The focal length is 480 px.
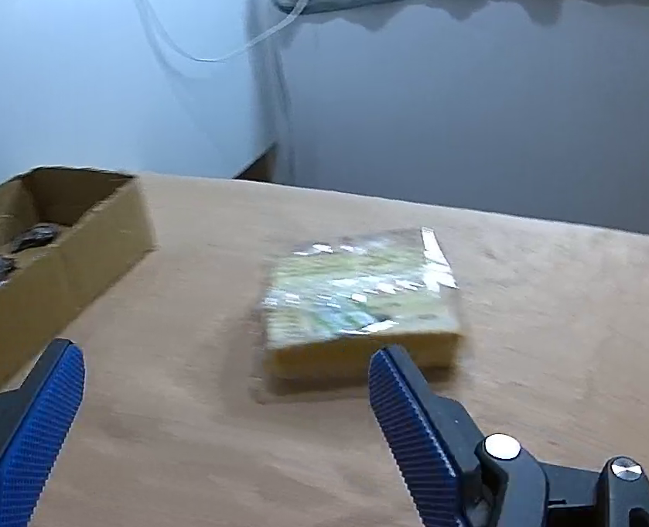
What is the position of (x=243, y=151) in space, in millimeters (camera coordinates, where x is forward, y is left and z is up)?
(811, 140, 197)

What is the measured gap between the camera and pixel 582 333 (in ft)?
0.871

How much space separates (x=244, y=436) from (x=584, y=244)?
0.285 metres

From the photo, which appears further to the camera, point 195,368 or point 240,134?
point 240,134

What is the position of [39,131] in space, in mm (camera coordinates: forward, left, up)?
(422, 295, 139)

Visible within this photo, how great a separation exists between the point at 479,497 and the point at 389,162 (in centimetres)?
80.1

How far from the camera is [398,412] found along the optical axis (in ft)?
0.340

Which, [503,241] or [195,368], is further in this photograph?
[503,241]

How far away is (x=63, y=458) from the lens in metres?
0.209

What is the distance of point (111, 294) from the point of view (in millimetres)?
328

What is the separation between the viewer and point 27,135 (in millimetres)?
409

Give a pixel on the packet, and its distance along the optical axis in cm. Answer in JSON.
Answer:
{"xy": [363, 300], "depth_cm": 26.0}

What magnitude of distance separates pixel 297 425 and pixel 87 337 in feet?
0.519

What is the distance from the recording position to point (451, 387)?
0.246 m

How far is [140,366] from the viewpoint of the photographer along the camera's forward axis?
0.268 m

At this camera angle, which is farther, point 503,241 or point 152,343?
point 503,241

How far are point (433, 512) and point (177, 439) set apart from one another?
17.7cm

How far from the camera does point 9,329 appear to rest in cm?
24.7

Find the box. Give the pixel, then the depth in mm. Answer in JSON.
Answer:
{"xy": [66, 279], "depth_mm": 289}

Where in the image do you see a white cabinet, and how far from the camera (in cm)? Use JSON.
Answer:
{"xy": [66, 7], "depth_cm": 41.0}
